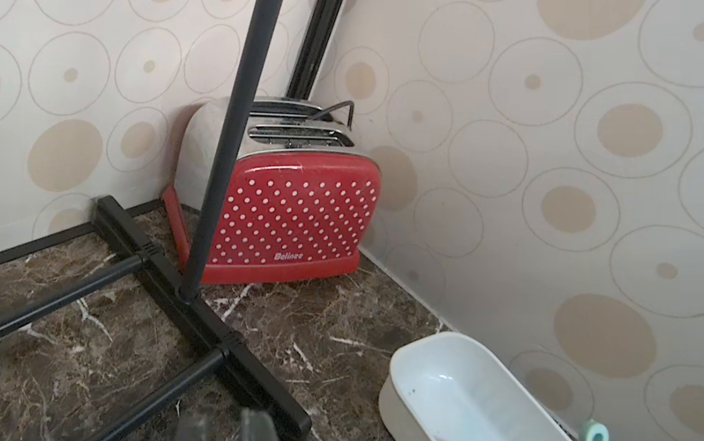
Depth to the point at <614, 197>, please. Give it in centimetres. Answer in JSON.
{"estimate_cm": 68.4}
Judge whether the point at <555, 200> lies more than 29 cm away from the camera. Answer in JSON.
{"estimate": true}
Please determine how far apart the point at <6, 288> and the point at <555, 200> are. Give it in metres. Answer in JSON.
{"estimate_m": 0.703}
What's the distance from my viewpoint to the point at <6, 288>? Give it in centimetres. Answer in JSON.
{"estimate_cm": 49.0}
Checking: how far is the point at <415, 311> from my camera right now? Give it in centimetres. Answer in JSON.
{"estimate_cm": 76.8}
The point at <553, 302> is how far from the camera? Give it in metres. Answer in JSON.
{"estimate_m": 0.761}
